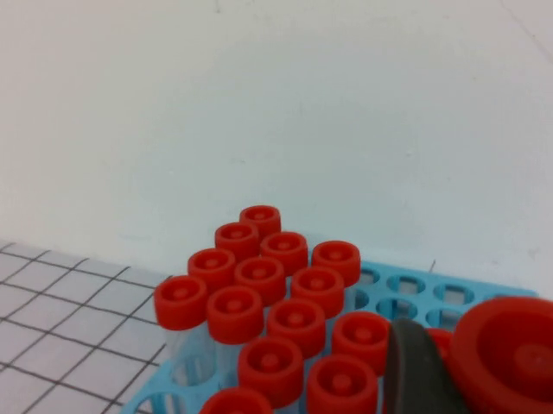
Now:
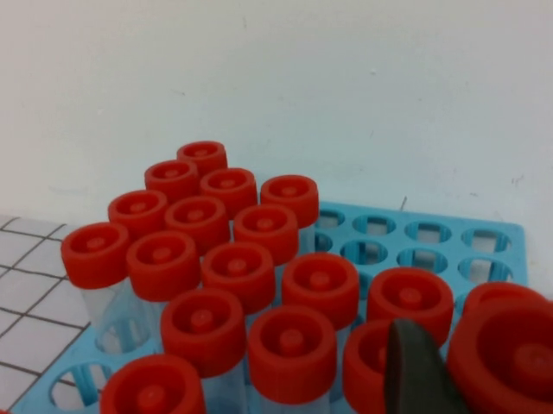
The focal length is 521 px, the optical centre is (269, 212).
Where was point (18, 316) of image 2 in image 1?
[91, 349]
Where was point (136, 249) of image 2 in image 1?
[214, 300]
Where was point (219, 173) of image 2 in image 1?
[277, 236]
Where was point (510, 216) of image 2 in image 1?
[527, 283]
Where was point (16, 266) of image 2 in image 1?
[88, 303]
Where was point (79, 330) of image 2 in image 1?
[144, 364]
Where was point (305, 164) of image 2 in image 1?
[346, 227]
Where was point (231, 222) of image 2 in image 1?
[287, 279]
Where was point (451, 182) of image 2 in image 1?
[475, 250]
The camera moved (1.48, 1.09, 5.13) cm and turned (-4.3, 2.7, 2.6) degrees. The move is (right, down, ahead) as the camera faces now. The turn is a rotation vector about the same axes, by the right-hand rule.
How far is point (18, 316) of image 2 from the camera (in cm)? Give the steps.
Match in image 1: (91, 349)
Lens distortion: small
With the camera's turn undone = (91, 349) rotated by (4.3, -2.7, -2.6) degrees = (72, 318)
Shift in x = 72 - 18 = 54 px
Pixels from centre = 72 - 269 = -197 px
Depth = (focal length · move right - pixels from centre · move ahead) / shift = (521 · 1.48 - (-197) · 5.13) / 54 = (771.08 - (-1010.61)) / 54 = 1781.69 / 54 = 33.0 cm
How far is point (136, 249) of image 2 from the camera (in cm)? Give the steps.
Match in image 1: (214, 300)
Lens distortion: small
With the camera's turn undone = (214, 300) rotated by (4.3, -2.7, -2.6) degrees = (193, 264)
Shift in x = 193 - 136 = 57 px
Pixels from centre = 193 - 269 = -76 px
Depth = (focal length · move right - pixels from centre · move ahead) / shift = (521 · 1.48 - (-76) · 5.13) / 57 = (771.08 - (-389.88)) / 57 = 1160.96 / 57 = 20.4 cm
